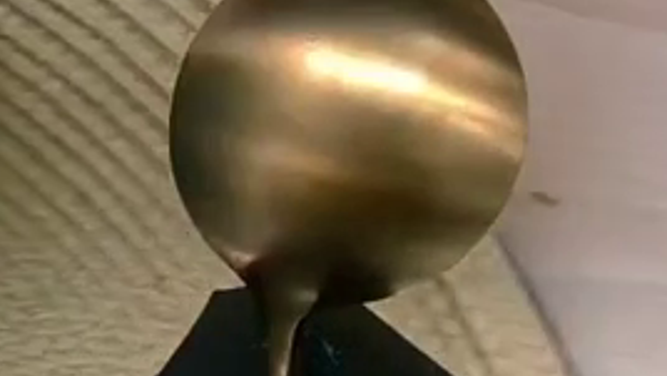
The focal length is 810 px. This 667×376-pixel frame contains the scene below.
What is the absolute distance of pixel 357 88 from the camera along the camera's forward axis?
0.302 ft

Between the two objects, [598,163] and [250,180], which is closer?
[250,180]

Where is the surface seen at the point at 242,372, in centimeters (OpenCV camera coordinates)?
(-0.9, 1.7, 7.6)

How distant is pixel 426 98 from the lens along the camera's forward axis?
93 millimetres

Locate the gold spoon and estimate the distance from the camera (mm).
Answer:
(352,123), 93 mm

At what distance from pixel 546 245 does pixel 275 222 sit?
50 mm

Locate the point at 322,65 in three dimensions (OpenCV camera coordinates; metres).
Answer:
(-0.002, -0.014, 0.092)

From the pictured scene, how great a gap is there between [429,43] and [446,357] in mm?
61

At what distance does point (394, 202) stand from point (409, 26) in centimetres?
2.0

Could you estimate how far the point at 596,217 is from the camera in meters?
0.127

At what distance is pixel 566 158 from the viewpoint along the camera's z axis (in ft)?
0.411

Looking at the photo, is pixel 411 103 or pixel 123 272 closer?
pixel 411 103

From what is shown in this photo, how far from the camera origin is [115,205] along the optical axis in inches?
5.12

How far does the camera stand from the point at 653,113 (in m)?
0.122

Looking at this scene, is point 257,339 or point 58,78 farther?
point 58,78

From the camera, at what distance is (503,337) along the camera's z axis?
133 millimetres

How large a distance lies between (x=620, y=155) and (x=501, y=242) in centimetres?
2.1

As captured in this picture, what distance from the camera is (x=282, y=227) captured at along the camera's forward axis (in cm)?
9.7
